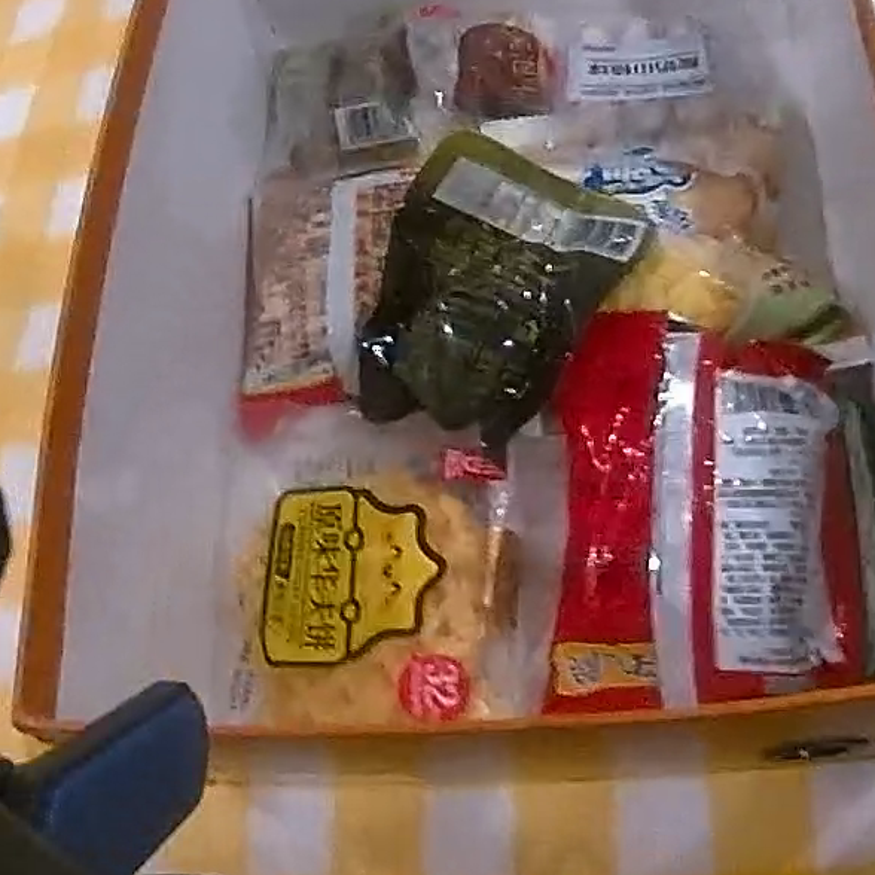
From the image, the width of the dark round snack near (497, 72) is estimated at 3.3 centimetres.
